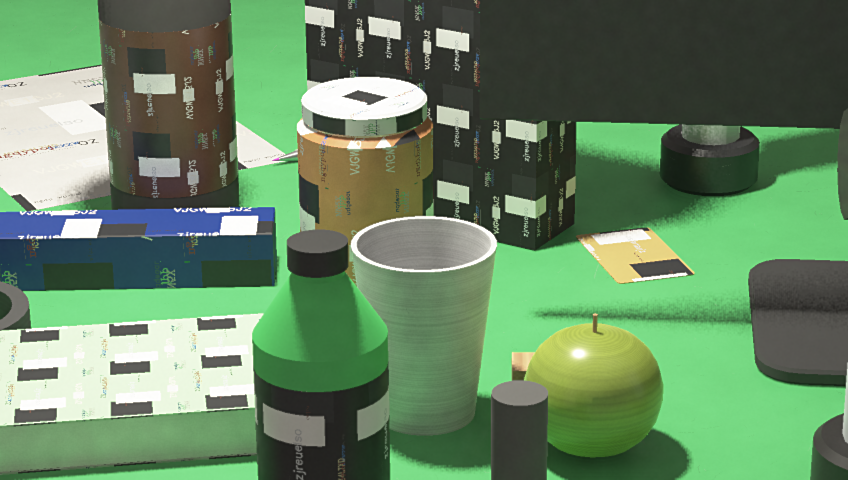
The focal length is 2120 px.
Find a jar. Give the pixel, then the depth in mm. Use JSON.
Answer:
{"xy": [363, 156], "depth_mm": 1318}

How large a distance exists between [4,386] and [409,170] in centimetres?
29.8

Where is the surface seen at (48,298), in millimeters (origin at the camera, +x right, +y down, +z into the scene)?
(-242, 38, 1367)

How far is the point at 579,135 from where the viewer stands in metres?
1.648

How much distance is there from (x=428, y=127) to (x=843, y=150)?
14.02 inches

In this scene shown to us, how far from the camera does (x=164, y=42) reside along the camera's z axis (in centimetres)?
137.9

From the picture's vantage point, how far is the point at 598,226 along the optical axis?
147.3cm

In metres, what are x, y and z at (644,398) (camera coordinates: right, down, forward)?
(0.117, 0.084, 1.132)

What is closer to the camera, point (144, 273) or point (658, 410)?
point (658, 410)

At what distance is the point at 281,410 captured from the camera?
1034 millimetres

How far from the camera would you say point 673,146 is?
1526 mm

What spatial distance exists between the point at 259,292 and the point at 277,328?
347 millimetres

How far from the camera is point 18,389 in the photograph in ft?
3.866

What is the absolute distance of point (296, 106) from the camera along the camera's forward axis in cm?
171.8

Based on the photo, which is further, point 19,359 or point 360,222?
point 360,222

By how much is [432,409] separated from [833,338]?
26.3 centimetres

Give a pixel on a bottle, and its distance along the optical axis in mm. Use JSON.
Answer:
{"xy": [321, 371], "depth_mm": 1020}

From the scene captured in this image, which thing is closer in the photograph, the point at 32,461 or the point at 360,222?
the point at 32,461

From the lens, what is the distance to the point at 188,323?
4.127 feet
